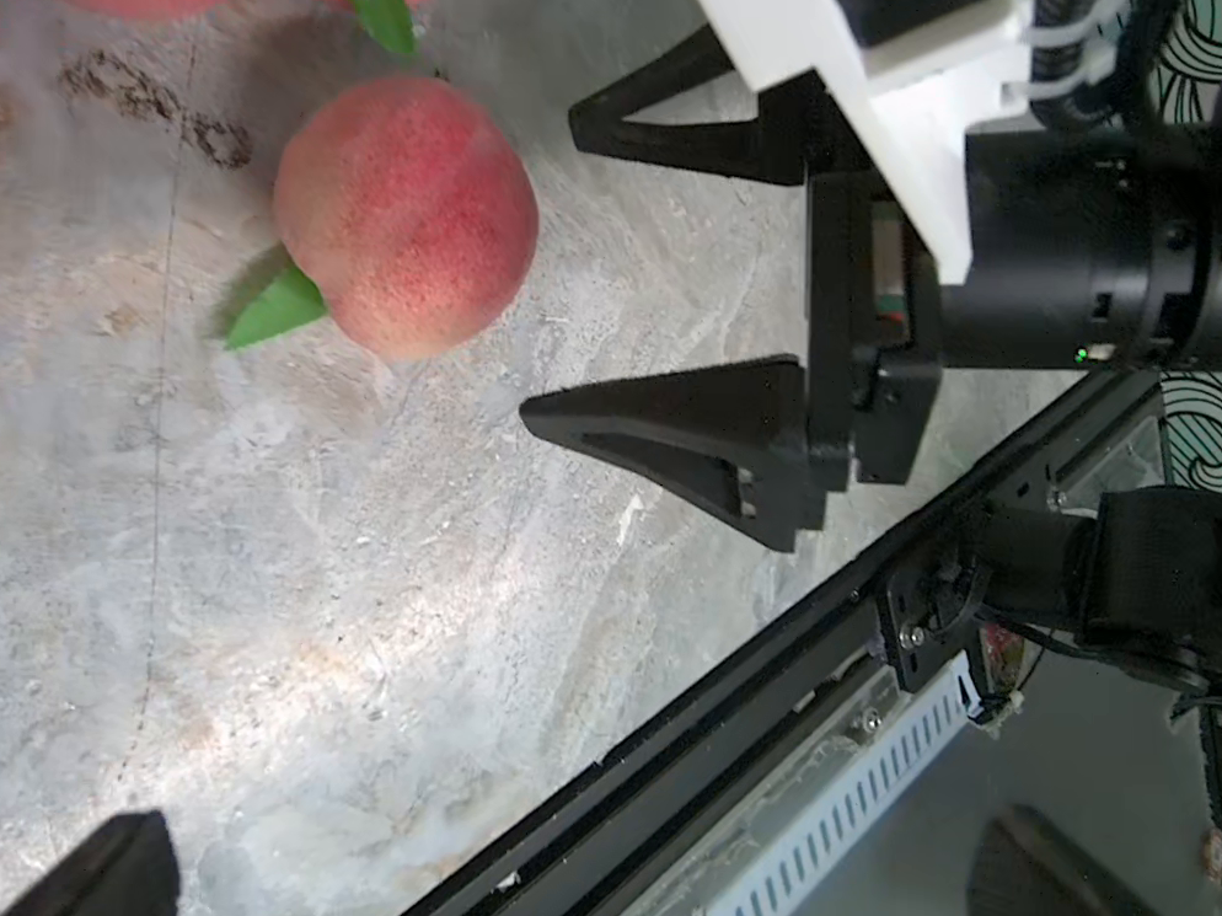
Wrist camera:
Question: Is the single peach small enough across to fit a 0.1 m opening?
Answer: yep

